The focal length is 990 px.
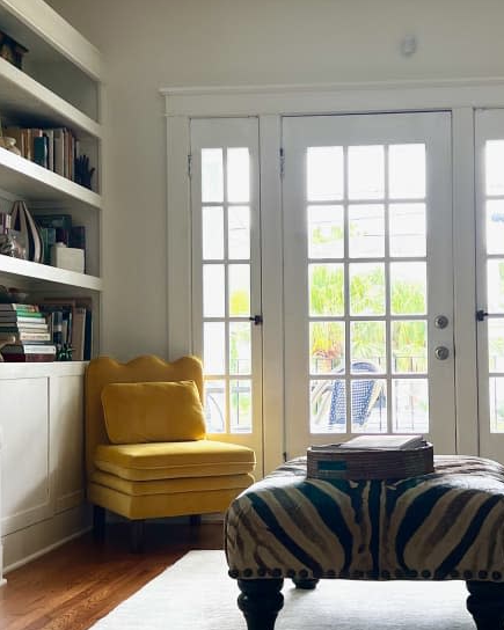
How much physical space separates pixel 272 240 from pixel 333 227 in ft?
1.06

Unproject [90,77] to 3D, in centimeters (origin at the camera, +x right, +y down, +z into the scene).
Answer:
(-85, -127, 543)

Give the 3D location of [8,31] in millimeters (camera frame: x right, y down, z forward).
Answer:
(-1130, -1320, 4799)

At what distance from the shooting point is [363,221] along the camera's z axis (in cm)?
516

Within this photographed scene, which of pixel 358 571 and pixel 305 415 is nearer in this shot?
pixel 358 571

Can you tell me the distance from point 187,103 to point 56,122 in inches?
27.1

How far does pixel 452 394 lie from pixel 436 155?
1.24 m

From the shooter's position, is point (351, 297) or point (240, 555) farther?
point (351, 297)

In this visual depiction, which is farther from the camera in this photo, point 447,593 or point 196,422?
point 196,422

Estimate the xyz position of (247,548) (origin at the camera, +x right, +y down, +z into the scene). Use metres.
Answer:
(-0.01, 0.61, 2.57)

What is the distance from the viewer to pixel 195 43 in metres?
5.39

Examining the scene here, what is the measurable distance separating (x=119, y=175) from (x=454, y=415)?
2196mm

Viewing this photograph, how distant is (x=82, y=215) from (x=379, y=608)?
2.98 meters

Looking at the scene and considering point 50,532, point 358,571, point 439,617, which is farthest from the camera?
point 50,532

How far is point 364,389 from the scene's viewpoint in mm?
5101

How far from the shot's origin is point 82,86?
547 cm

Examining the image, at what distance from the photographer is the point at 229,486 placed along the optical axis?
4509mm

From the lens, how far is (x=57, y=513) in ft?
15.3

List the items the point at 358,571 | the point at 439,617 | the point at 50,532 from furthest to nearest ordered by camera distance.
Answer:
the point at 50,532 > the point at 439,617 > the point at 358,571

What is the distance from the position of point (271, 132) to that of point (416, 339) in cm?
133

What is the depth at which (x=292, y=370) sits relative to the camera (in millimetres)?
5163

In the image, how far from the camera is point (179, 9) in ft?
17.8

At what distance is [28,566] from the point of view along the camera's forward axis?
4170 mm
